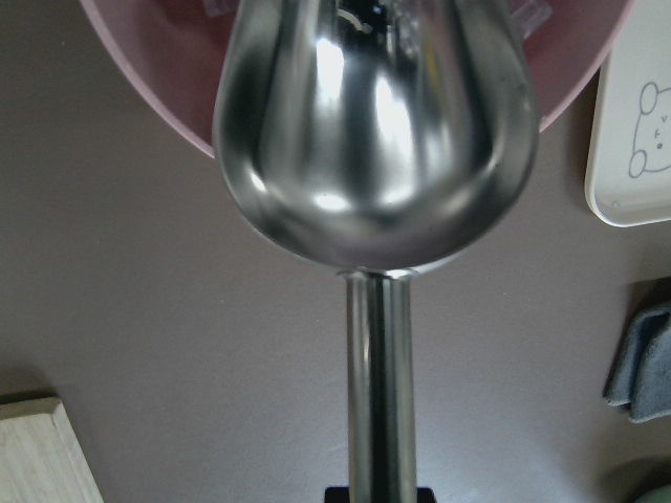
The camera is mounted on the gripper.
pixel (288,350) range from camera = 32.4 centimeters
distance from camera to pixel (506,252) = 32.5 centimeters
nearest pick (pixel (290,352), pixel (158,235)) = pixel (158,235)
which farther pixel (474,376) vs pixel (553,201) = pixel (474,376)
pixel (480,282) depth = 33.1 centimeters
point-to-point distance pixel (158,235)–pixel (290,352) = 11.5 centimeters
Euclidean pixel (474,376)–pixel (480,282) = 8.0 centimeters
